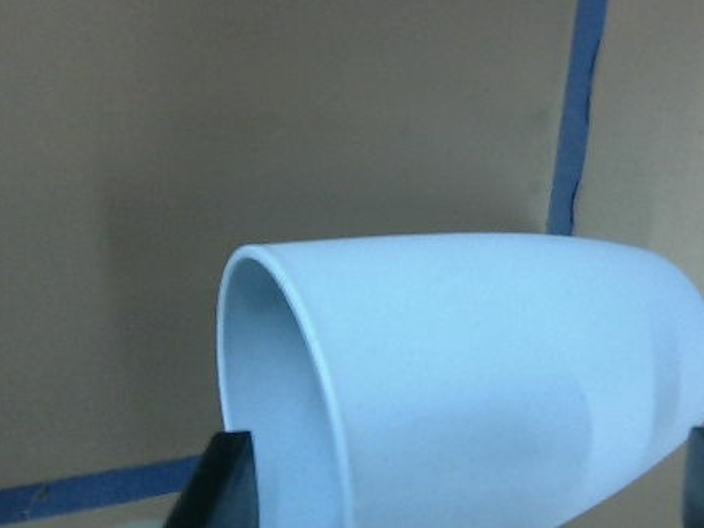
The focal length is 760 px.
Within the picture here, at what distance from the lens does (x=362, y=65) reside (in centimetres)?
18.4

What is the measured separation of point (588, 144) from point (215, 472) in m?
0.141

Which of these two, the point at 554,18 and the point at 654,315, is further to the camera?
the point at 554,18

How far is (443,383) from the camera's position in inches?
5.31

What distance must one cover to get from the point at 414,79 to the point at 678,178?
9.6 centimetres

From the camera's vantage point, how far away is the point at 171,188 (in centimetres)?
17.9

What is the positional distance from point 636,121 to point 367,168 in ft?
0.277

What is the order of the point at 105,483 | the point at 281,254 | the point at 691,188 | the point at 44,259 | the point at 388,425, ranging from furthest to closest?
1. the point at 691,188
2. the point at 105,483
3. the point at 44,259
4. the point at 281,254
5. the point at 388,425

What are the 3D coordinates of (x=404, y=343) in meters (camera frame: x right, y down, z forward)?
(0.009, 0.014, 0.136)

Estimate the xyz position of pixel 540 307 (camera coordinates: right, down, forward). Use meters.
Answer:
(0.038, 0.009, 0.152)

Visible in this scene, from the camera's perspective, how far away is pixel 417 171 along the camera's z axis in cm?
19.8

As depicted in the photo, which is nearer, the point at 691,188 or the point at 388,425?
the point at 388,425

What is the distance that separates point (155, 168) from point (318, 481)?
3.30 inches

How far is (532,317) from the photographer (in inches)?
5.90

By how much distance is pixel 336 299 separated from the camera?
0.456ft

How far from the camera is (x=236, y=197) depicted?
184 millimetres

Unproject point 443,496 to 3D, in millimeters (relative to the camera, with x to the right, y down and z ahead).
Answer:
(16, 42, 134)

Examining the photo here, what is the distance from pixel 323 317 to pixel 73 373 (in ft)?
0.264

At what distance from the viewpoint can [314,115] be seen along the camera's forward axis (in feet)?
0.605

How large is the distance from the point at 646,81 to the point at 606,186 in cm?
3.2

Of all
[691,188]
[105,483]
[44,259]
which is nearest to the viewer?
[44,259]

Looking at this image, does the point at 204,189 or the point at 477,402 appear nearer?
the point at 477,402

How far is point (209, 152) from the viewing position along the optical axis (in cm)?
17.9
